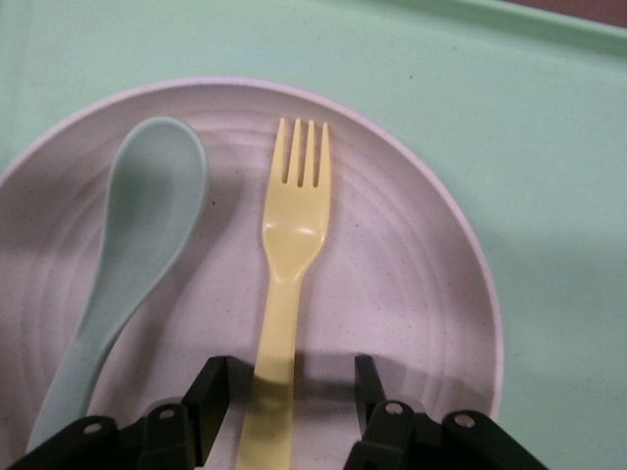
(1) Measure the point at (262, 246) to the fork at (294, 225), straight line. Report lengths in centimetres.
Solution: roughly 1.9cm
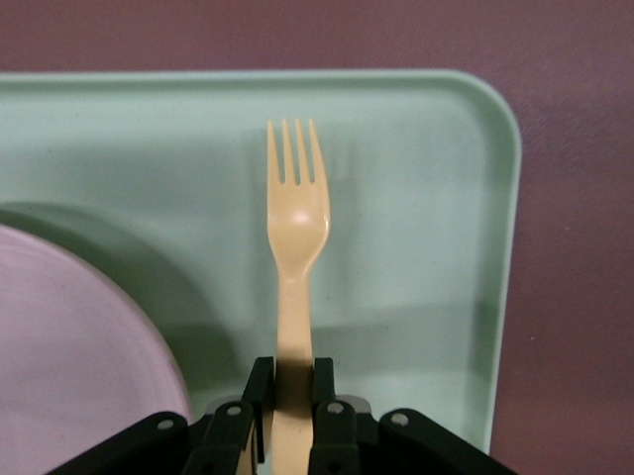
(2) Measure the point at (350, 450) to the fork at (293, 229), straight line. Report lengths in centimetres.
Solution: roughly 8.3cm
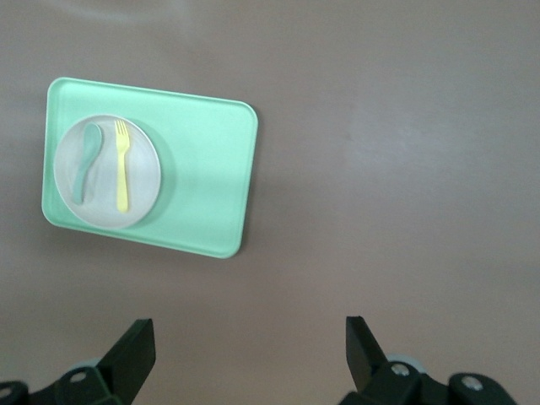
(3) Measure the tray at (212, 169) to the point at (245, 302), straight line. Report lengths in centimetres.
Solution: roughly 24.3cm
